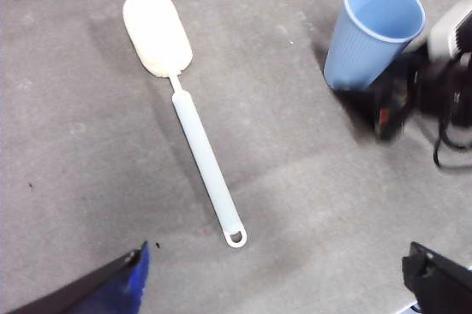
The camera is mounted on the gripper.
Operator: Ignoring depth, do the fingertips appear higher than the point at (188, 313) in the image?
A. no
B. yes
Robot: B. yes
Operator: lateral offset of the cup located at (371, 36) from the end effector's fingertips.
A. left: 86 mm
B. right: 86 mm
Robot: B. right: 86 mm
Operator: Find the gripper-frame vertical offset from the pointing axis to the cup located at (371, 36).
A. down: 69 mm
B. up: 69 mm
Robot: B. up: 69 mm
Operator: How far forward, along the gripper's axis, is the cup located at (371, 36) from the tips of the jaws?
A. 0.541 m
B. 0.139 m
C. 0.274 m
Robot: C. 0.274 m
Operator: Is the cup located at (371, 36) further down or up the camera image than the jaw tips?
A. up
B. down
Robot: A. up
